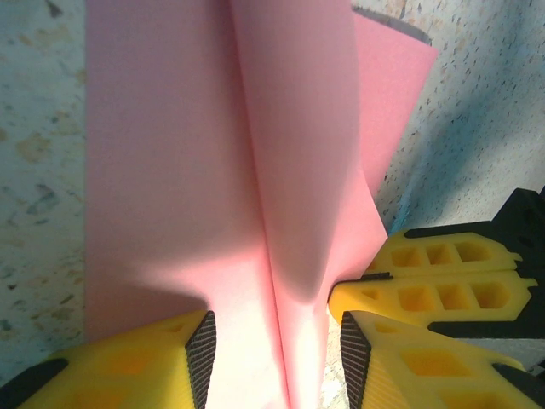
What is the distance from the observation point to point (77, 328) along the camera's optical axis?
67 millimetres

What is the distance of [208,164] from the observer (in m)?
0.07

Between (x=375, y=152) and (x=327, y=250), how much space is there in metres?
0.04

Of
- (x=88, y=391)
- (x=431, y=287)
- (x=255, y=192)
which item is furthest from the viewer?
(x=431, y=287)

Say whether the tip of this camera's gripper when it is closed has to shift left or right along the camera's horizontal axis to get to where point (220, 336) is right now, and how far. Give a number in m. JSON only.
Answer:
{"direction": "left", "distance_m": 0.017}

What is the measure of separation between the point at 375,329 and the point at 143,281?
2.13 inches

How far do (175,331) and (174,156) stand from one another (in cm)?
4.0

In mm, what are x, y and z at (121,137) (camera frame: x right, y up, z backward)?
(-25, 11, -55)

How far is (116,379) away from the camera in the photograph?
0.06 meters

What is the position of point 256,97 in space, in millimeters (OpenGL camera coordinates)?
(-3, 21, -66)

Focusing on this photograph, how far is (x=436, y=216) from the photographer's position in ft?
0.64

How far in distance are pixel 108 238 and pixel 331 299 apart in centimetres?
8.7

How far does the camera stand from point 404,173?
0.14 meters

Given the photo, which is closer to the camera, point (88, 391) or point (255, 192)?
point (88, 391)

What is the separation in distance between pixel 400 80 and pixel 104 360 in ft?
0.35

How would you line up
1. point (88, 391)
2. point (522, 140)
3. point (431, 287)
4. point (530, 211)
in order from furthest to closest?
point (522, 140) → point (530, 211) → point (431, 287) → point (88, 391)

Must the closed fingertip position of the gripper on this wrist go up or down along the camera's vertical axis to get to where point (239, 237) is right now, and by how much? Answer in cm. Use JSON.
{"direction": "up", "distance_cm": 2.6}

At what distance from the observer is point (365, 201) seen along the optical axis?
0.10 metres

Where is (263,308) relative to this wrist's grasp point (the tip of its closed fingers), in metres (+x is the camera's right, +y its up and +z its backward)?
(-0.004, 0.000, -0.017)

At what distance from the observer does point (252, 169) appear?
0.08 meters

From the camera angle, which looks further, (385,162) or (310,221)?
(385,162)

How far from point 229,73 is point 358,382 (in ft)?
0.24

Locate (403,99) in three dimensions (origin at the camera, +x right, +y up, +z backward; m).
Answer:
(0.042, 0.034, -0.107)

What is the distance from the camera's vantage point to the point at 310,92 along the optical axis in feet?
0.23

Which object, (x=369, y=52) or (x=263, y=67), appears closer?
(x=263, y=67)

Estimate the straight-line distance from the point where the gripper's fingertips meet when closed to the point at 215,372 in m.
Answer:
0.04

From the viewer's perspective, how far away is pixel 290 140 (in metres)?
0.07
